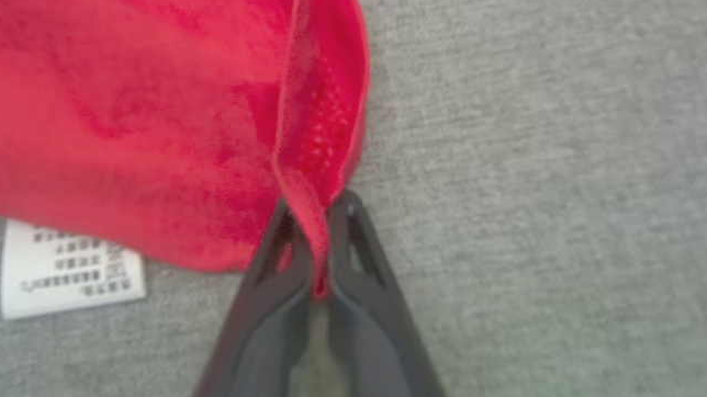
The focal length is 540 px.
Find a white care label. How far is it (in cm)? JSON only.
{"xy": [74, 283], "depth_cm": 9.6}
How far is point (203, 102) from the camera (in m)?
0.101
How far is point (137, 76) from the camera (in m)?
0.103
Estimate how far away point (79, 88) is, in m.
0.105
